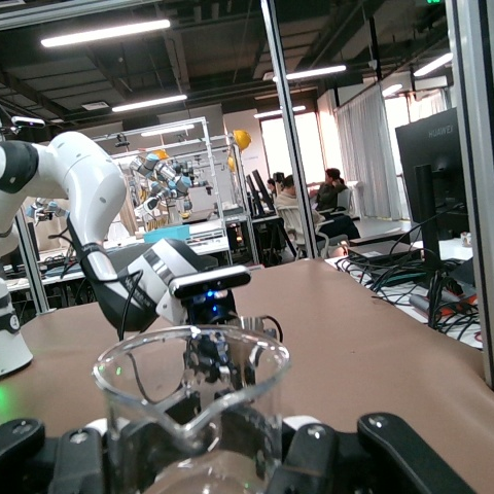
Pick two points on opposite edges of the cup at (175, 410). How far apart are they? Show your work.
Actual size ≈ 4.6 cm
Edges: (107, 410), (278, 410)
Size in the image = 278 − 107 = 171 px
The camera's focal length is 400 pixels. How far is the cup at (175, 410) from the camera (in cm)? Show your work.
Depth = focal length × actual size ÷ size in the image = 400 × 4.6 ÷ 171 = 10.8 cm
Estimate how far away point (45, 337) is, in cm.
129.2
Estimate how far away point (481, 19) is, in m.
0.437
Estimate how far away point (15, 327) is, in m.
1.018
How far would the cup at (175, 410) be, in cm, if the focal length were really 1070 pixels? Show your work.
Depth = focal length × actual size ÷ size in the image = 1070 × 4.6 ÷ 171 = 28.8 cm
